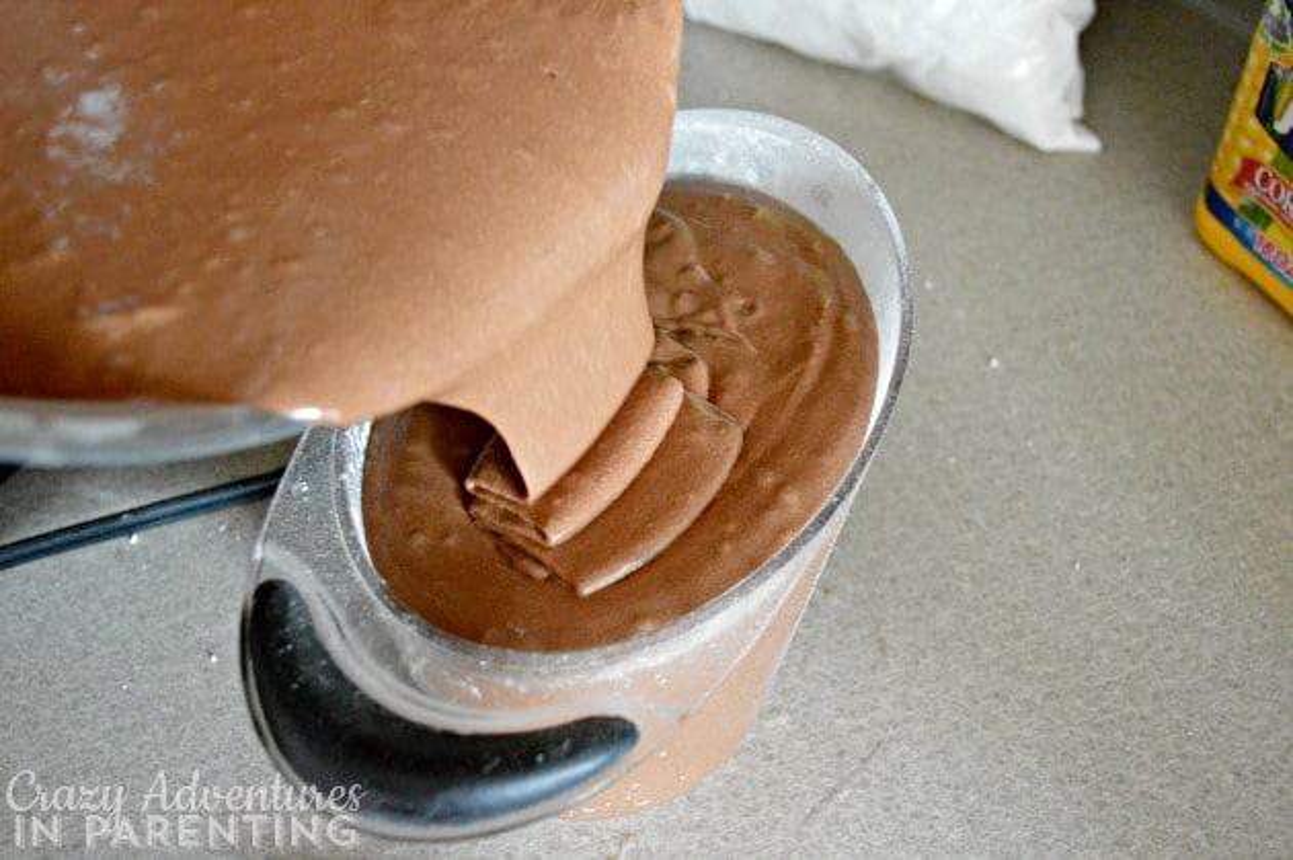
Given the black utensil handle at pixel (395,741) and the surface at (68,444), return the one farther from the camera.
The black utensil handle at pixel (395,741)

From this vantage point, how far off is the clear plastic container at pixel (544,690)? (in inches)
Around 16.2 inches

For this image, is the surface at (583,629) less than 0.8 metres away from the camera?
Yes

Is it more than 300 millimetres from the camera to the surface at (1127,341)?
Yes

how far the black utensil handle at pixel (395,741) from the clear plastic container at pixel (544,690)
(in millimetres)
Around 36 millimetres

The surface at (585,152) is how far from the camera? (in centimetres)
Around 36.7 centimetres

